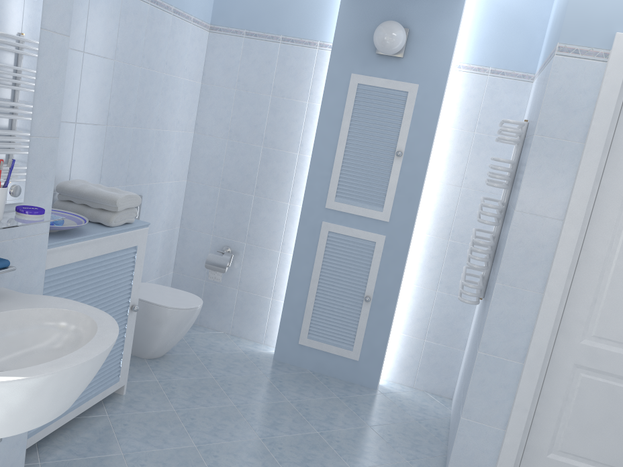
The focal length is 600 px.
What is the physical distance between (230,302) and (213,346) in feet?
1.19

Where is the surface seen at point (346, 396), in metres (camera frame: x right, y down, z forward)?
(0.21, 0.98, 3.56)

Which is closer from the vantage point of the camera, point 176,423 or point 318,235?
point 176,423

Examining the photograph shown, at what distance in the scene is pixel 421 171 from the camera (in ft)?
11.5

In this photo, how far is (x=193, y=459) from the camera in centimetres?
262

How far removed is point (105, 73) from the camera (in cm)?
298

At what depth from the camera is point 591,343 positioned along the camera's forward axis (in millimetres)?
2721

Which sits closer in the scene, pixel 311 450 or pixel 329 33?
pixel 311 450

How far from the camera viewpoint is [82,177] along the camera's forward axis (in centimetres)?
300

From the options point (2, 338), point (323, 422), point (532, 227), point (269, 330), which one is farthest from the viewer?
point (269, 330)

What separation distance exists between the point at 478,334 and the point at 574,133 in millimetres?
1036

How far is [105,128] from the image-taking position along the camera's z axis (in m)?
3.09

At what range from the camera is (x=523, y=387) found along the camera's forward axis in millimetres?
2694

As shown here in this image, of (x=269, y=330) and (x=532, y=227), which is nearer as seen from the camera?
(x=532, y=227)

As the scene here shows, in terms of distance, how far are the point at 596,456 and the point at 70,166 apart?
285 cm

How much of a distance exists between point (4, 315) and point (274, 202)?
7.78 ft

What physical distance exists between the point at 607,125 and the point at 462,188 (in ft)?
3.99

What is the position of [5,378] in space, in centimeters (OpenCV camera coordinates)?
(-70, 33, 135)

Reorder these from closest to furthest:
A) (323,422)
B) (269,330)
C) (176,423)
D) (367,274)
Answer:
(176,423) → (323,422) → (367,274) → (269,330)

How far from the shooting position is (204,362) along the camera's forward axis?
3.64 metres

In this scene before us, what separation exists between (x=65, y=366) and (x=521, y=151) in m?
2.43

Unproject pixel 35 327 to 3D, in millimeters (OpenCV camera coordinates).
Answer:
(-847, 289, 1806)

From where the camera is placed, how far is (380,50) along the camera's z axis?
332 cm
